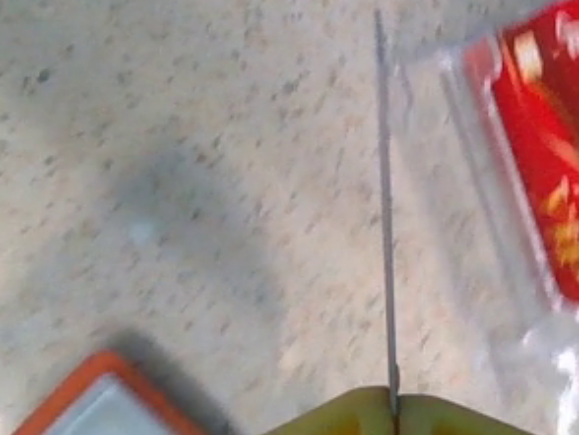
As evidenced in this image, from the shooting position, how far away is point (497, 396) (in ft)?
0.863

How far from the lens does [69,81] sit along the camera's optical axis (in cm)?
27.5

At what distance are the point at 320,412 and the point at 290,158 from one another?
187 millimetres

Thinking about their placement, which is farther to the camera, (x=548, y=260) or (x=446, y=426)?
(x=548, y=260)

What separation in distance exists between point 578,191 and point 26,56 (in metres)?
0.191

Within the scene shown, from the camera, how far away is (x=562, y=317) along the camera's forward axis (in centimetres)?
25.8

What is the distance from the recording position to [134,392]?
26.3cm

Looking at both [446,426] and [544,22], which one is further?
[544,22]

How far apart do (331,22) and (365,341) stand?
0.365ft

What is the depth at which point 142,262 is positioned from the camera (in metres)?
0.274

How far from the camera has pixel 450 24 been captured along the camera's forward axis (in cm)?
26.2

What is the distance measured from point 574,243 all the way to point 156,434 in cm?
14.5

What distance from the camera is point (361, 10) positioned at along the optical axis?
0.265m

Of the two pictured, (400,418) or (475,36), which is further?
(475,36)

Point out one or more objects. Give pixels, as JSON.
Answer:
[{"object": "clear tray", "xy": [544, 357]}]

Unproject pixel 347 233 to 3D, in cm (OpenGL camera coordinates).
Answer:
(2.1, -0.5, -26.7)

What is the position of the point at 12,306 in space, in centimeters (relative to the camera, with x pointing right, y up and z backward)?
(-9.3, -2.9, -27.8)

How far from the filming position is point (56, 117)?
0.276 meters
